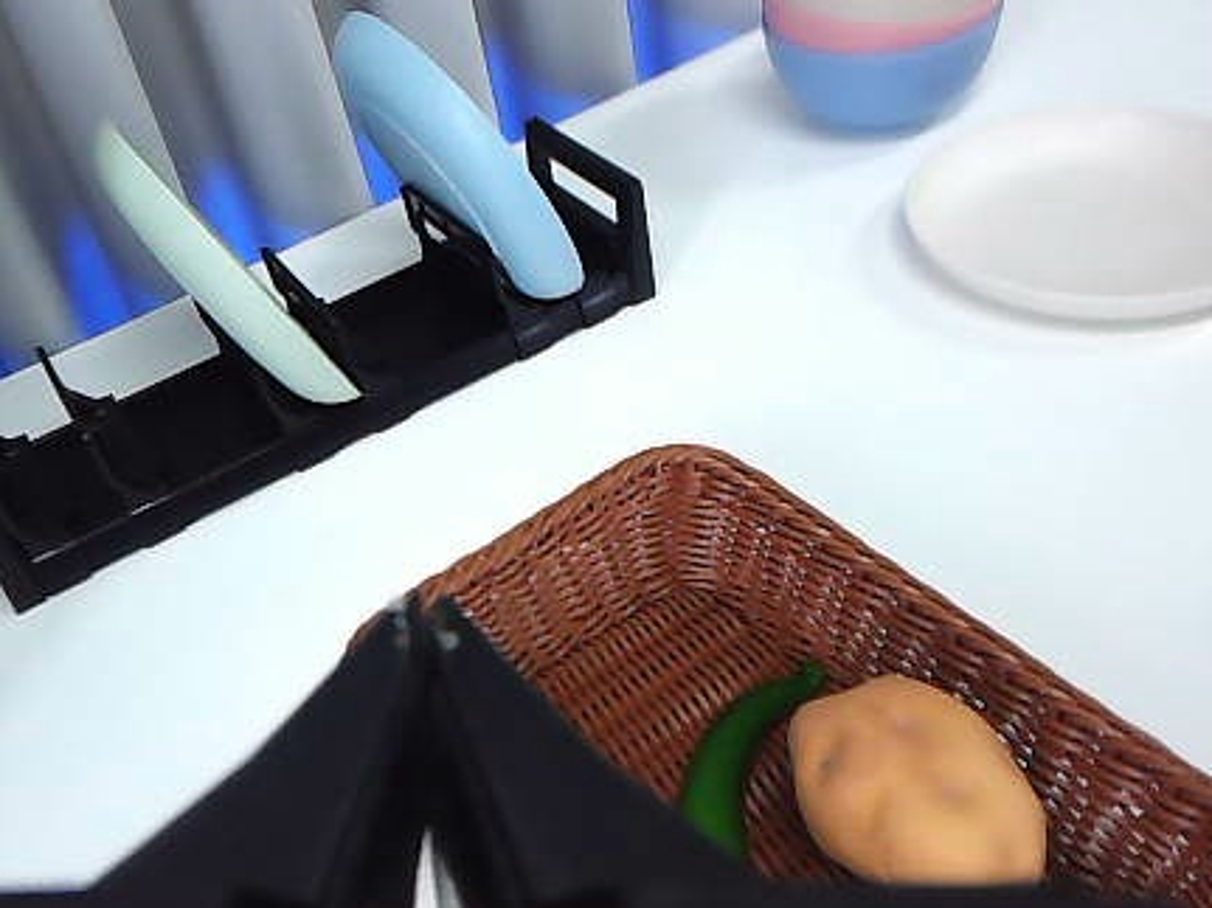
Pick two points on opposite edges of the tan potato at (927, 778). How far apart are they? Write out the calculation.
True size ≈ 6.7 cm
Endpoints: (797, 778), (1022, 778)
Size in the image = 1022 - 797 = 225 px
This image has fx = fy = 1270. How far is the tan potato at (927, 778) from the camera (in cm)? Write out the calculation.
Distance = focal length × true size / size in the image = 1270 × 6.7 / 225 = 37.8 cm
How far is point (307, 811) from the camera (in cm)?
8.7
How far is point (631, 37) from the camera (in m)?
0.98
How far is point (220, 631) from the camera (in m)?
0.61
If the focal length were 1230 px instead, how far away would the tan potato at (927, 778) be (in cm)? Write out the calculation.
Distance = focal length × true size / size in the image = 1230 × 6.7 / 225 = 36.6 cm
